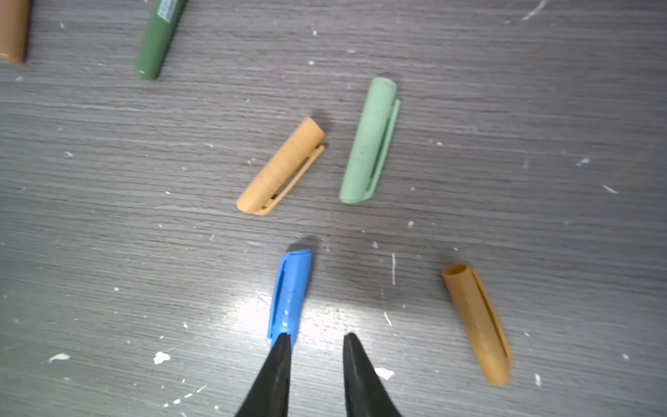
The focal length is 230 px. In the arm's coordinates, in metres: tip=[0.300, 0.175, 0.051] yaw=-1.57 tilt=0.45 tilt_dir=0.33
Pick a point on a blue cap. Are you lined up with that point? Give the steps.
Blue cap: at (290, 288)
Where the gripper would land: (326, 301)
Offset right in the image ≈ -0.018 m
Offset up in the image ≈ 0.009 m
Image right, in the arm's axes = (cos(yaw), sin(yaw)) = (cos(-1.57), sin(-1.57)) = (0.001, -1.000)
Image up, in the arm's axes = (-sin(yaw), cos(yaw)) = (1.000, 0.001)
Move = offset right × image right + offset up × image up = -0.018 × (0.001, -1.000) + 0.009 × (1.000, 0.001) = (0.009, 0.018) m
Goal = tip + move = (0.300, 0.175) + (0.009, 0.018) = (0.309, 0.193) m
Length of the move = √(0.009² + 0.018²) = 0.02012 m
Lined up (within 0.02 m)? 0.02012 ≥ 0.02, so no
